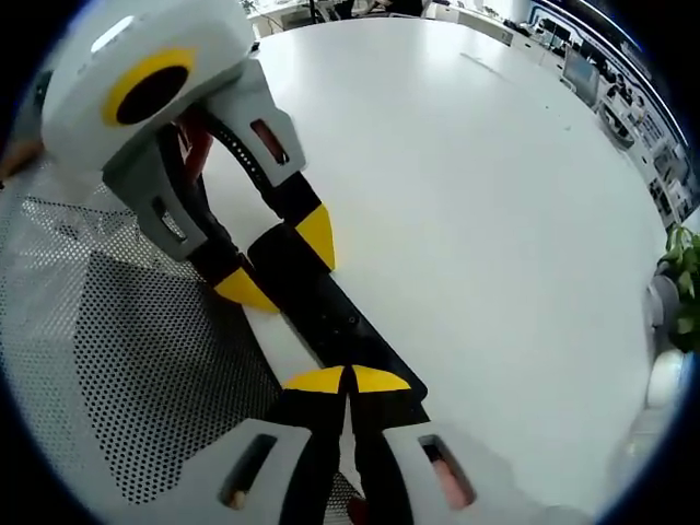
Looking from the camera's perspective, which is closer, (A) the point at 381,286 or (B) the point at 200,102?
(B) the point at 200,102

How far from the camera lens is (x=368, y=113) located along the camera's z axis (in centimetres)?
22.3

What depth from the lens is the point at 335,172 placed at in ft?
0.63

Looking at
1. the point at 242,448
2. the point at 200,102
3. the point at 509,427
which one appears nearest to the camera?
the point at 242,448

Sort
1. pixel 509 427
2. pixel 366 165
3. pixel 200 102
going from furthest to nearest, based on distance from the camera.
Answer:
pixel 366 165
pixel 509 427
pixel 200 102

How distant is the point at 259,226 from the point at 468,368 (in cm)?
19.2

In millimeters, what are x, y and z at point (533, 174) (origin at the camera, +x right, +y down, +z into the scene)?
(214, -103, 187)

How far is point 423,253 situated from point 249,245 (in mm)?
135

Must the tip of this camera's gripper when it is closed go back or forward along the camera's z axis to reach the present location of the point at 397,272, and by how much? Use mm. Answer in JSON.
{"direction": "forward", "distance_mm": 32}

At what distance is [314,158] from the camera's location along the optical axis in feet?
0.66

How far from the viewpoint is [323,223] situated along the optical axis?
0.478 ft

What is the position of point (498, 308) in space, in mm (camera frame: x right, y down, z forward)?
(113, 34, 145)

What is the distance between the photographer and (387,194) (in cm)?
18.3

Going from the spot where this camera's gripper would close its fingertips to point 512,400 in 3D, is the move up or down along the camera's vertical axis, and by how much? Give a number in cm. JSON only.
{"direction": "down", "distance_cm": 5.0}

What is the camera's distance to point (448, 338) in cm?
14.2

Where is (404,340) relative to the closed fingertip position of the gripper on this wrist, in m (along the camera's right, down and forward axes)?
(0.026, -0.004, 0.016)

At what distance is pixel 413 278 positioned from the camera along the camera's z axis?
0.16m

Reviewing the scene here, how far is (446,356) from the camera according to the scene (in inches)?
5.42

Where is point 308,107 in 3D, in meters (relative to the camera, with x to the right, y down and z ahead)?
(-0.048, -0.192, 0.235)

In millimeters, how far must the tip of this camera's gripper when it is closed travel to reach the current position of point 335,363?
24

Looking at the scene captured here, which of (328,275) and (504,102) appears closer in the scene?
(328,275)

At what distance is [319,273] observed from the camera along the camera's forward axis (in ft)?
0.53

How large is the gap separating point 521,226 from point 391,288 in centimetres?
13.9

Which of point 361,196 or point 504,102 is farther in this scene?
point 504,102

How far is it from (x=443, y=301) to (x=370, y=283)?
5.4cm

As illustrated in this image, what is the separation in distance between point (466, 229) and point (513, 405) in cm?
14.9

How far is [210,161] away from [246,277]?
178mm
